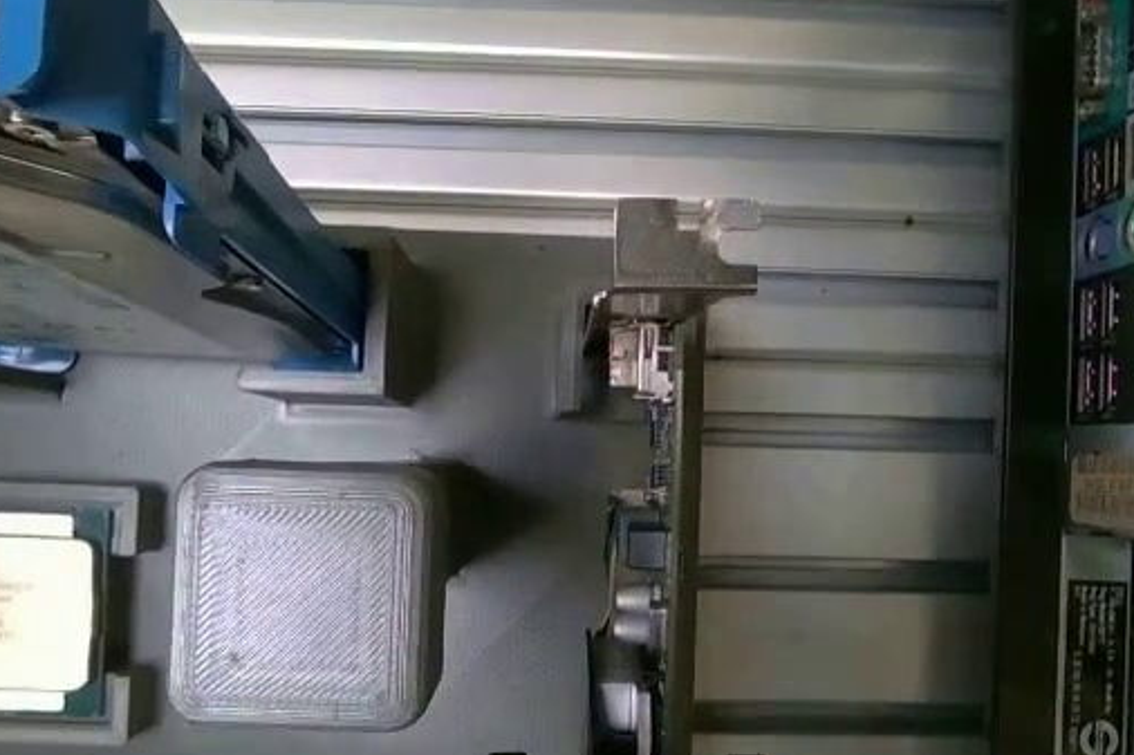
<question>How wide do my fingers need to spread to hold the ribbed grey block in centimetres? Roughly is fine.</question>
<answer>3</answer>
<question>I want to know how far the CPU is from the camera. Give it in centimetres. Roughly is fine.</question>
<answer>22</answer>
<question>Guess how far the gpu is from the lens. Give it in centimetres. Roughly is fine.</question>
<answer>16</answer>
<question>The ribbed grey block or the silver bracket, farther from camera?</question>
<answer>silver bracket</answer>
